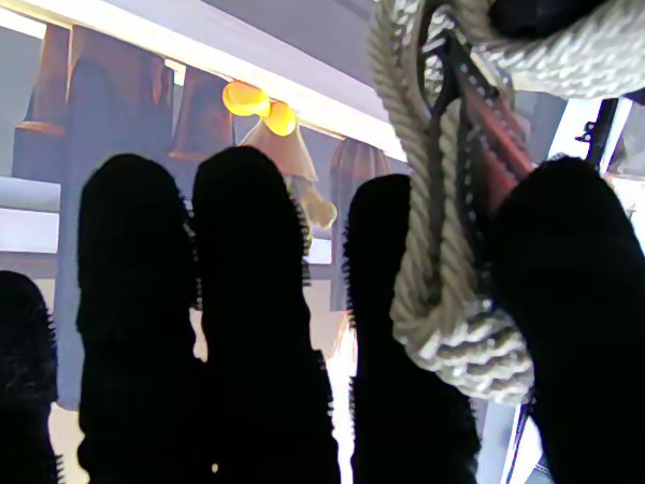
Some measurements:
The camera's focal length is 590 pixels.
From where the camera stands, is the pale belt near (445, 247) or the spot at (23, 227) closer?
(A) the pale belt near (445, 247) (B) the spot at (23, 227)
A
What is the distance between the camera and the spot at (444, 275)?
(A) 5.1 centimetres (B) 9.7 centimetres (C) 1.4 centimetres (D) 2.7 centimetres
B
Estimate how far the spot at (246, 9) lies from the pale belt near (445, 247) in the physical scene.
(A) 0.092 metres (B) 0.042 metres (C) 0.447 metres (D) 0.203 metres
C
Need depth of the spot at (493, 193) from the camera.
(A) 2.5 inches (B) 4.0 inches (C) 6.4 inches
B
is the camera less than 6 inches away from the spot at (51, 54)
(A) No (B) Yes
A
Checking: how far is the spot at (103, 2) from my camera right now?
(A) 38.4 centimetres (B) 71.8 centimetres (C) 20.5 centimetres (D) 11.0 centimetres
A
